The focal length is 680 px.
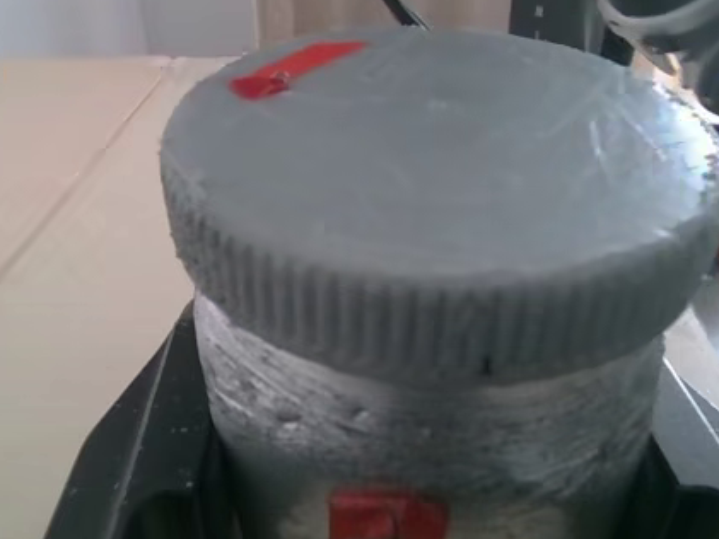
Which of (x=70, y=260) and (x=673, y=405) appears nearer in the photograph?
(x=673, y=405)

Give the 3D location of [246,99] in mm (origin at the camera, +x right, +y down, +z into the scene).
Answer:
(-11, -16, 62)

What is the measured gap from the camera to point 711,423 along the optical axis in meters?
0.069

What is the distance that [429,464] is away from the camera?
5.6cm

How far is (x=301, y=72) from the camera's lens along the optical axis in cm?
6.6

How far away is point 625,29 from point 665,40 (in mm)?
16

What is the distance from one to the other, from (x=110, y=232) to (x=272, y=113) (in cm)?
39.6

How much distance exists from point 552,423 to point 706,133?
31 mm

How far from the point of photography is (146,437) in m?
0.064

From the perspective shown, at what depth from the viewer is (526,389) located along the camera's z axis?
54 mm

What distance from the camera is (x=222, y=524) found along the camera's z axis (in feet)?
0.217

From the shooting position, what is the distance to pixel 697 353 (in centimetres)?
29.8

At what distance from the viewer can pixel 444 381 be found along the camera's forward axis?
52 mm

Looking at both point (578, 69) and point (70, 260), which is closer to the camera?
point (578, 69)

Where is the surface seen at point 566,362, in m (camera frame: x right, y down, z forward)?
(0.016, 0.007, 0.052)

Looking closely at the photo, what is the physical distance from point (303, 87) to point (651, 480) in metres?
0.050

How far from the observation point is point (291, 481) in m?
0.060

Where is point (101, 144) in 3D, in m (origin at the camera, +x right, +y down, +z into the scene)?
(-0.210, -0.103, 0.535)

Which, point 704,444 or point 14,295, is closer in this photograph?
point 704,444

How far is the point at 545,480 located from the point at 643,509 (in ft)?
0.045
